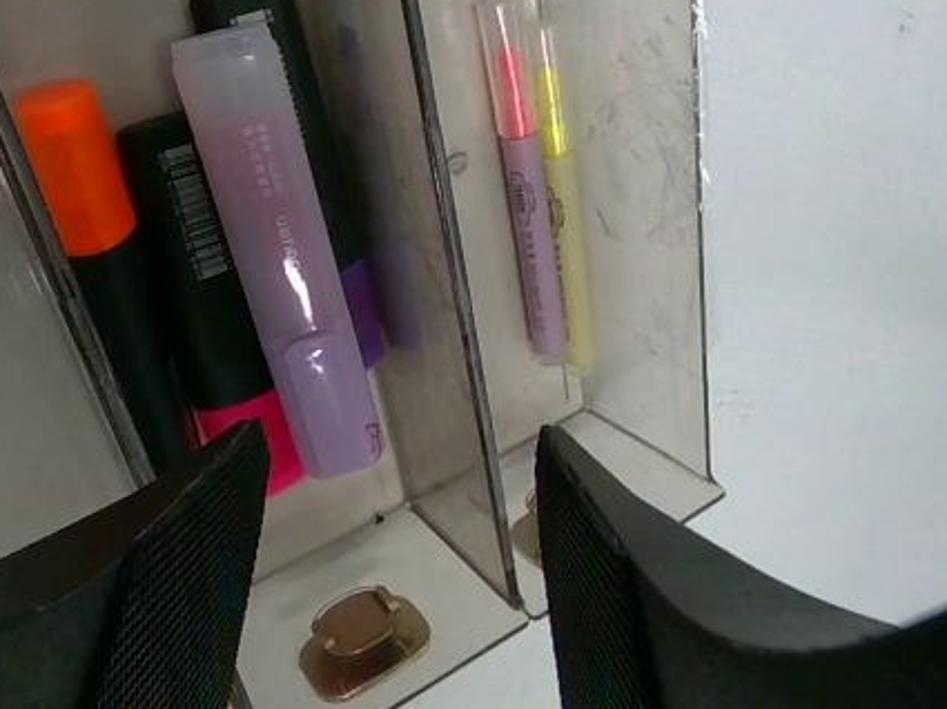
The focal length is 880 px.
From the camera's perspective, is 'to the right of the orange marker near <81, 177>' a wrong description of where the yellow stick near <562, 228> is? Answer in JSON.
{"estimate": "no"}
In a frame centered on the orange marker near <81, 177> with image x pointing right, is the x coordinate of the yellow stick near <562, 228> positive or negative? Answer in JSON.
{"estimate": "positive"}
